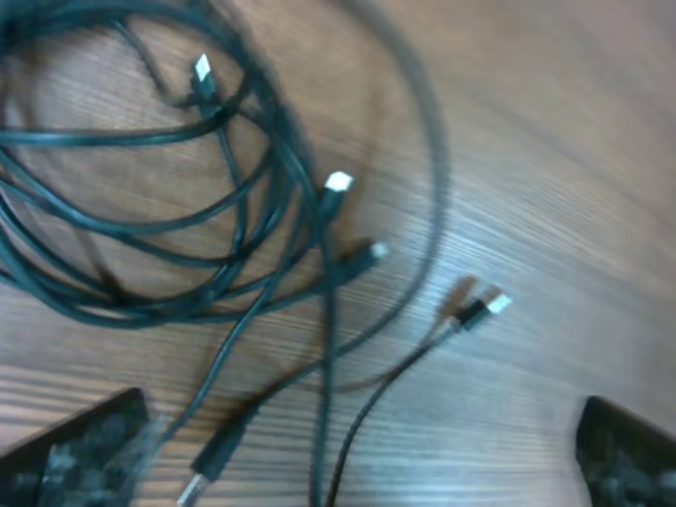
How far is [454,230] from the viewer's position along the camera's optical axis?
0.243m

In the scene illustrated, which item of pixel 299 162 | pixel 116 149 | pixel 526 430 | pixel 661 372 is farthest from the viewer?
pixel 661 372

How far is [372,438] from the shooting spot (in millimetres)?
254

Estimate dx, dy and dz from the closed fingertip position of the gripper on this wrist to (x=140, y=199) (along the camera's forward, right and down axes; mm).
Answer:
(84, -81, -55)

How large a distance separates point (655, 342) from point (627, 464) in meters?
0.352

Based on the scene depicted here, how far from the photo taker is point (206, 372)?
0.675ft

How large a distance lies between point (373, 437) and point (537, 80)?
0.217 metres

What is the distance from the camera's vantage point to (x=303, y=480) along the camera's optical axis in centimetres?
24.1

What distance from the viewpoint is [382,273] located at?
0.231 m

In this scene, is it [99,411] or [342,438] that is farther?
[342,438]

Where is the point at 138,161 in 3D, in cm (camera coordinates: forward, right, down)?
(17.6, -7.4, -3.5)

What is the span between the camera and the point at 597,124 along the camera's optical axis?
0.270 meters

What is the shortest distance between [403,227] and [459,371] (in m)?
0.101

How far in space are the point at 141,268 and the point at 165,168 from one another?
0.133 ft

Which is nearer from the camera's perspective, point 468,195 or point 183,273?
point 183,273

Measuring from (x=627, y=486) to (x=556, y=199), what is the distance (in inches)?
8.85

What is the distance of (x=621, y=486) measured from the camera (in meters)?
0.076

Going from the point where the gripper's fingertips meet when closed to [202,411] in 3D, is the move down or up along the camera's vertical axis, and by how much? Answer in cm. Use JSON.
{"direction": "down", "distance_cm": 3.7}

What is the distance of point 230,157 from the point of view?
0.619ft

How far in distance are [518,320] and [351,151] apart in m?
0.157

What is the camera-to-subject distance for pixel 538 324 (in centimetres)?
28.9

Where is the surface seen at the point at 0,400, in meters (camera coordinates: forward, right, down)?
(0.176, -0.124, 0.054)

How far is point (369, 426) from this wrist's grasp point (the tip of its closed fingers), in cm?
16.7

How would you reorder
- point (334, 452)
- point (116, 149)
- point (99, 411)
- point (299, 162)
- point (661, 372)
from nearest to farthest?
point (99, 411)
point (116, 149)
point (299, 162)
point (334, 452)
point (661, 372)

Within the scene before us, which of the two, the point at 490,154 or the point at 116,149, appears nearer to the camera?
the point at 116,149

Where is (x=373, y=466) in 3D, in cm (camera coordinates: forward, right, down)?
(25.9, 2.1, 12.2)

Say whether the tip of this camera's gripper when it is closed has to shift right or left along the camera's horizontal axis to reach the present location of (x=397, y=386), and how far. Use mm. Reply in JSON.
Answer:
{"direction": "right", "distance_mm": 28}
